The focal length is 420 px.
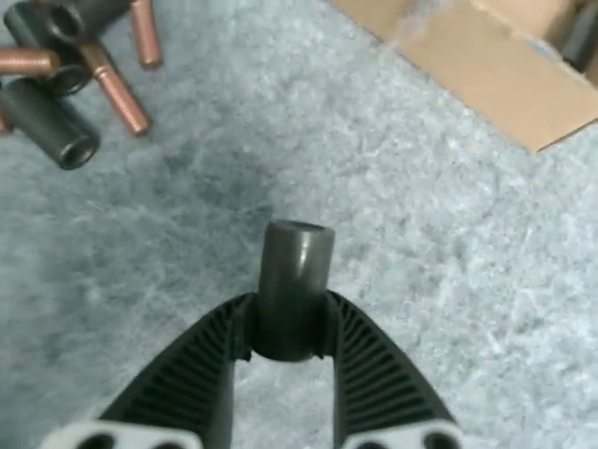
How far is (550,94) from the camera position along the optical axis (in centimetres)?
17.6

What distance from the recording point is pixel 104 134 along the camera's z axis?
0.172m

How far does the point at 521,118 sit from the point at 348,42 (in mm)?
89

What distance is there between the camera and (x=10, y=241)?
0.156 m

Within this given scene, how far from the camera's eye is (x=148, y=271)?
0.163m

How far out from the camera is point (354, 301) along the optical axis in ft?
0.580

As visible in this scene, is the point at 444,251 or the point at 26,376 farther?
the point at 444,251

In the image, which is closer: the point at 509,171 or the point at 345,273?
the point at 345,273

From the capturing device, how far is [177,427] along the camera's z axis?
0.076m

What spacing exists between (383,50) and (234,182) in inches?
3.98

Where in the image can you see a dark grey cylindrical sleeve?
[298,257]

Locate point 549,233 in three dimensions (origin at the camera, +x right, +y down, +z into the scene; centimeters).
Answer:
(11.6, 0.4, 20.4)

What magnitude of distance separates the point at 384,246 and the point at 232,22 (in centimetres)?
12.4

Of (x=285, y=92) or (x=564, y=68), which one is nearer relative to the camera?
(x=564, y=68)

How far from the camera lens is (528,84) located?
0.587 feet

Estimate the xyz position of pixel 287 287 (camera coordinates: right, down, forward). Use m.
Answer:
(-0.006, 0.017, 0.111)

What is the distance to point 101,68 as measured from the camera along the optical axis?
168mm

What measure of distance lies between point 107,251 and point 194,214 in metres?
0.035
